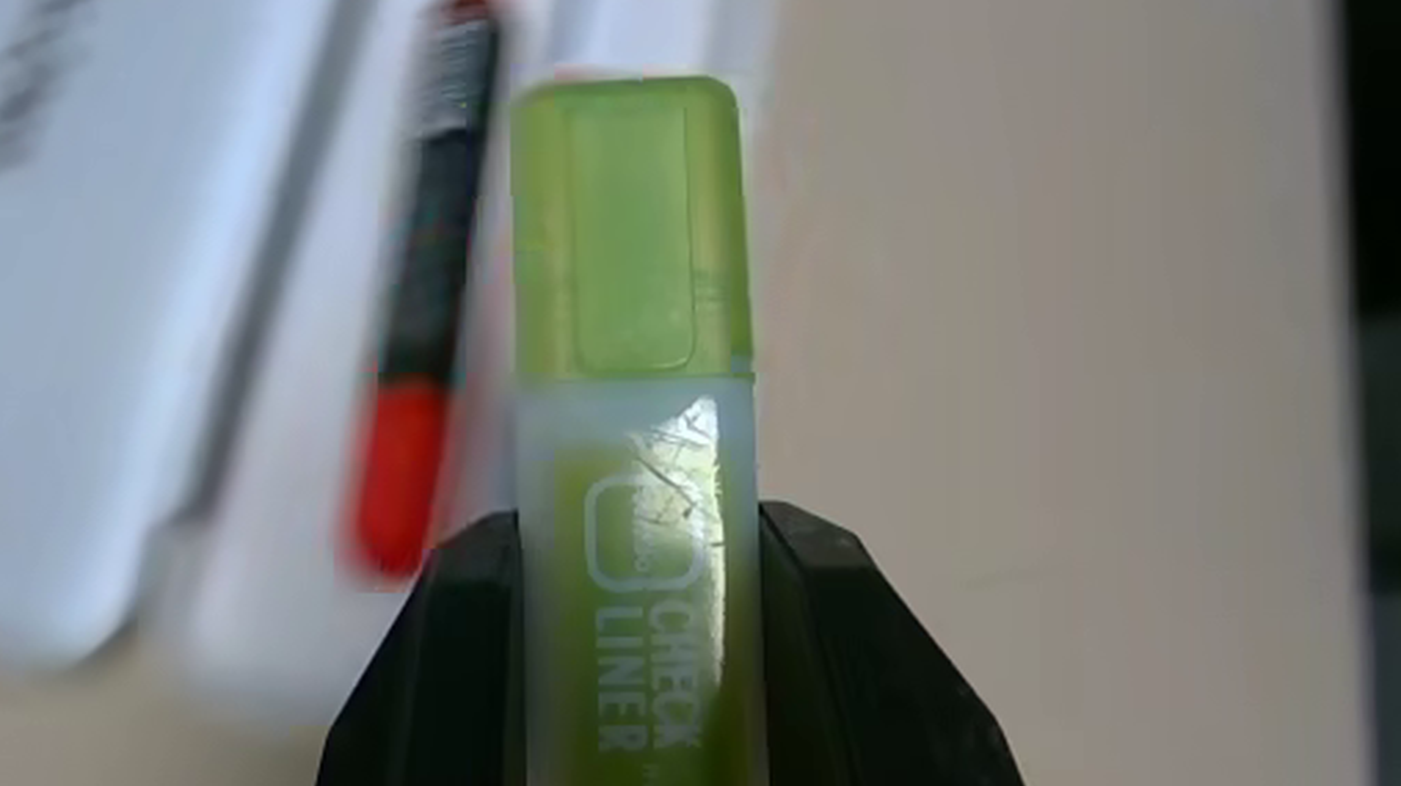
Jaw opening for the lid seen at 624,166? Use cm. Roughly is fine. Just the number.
2

